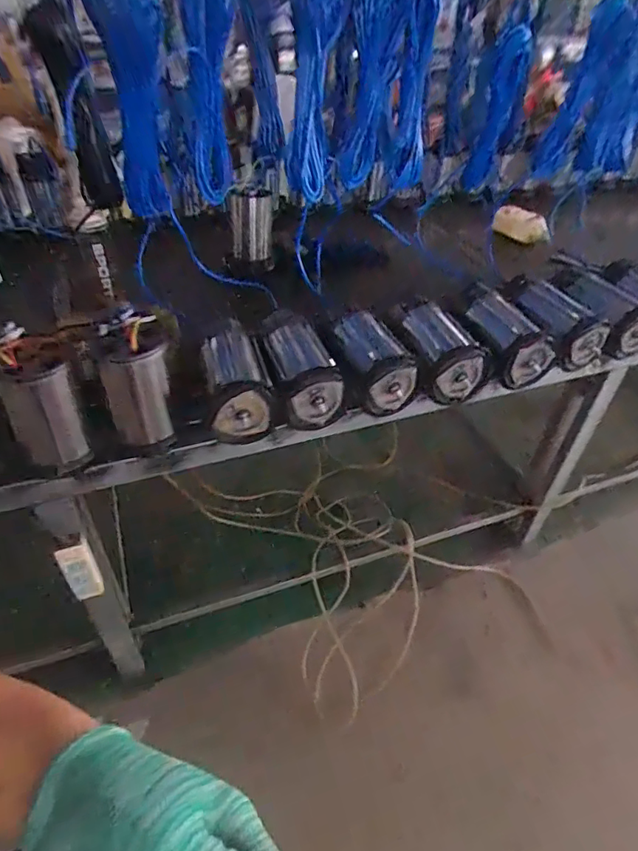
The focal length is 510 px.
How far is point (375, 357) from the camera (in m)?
0.99
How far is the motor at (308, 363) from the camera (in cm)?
103.3
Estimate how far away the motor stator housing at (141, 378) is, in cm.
88.5
